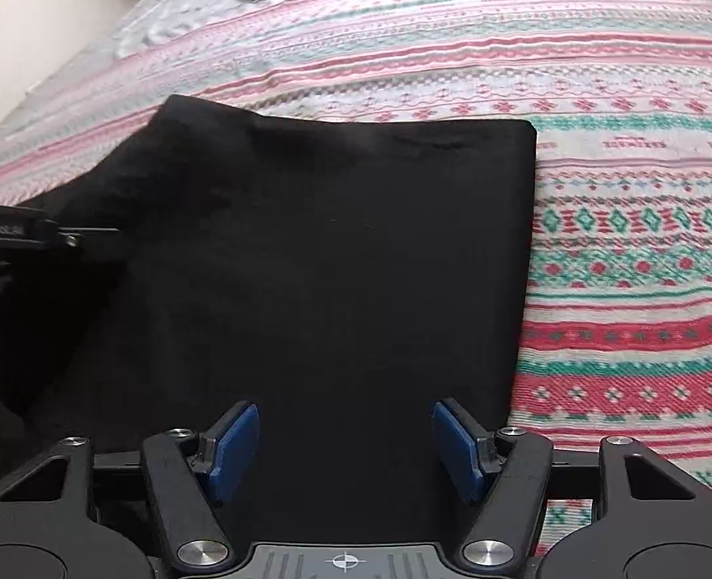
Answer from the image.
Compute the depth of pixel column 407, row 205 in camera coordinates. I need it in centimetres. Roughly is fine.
22 cm
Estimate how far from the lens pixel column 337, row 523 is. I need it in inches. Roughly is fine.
5 in
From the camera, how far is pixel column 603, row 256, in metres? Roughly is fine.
0.19 m
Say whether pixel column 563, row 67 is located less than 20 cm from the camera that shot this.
no
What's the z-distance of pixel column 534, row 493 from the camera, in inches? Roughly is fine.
3 in
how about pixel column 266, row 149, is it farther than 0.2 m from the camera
yes
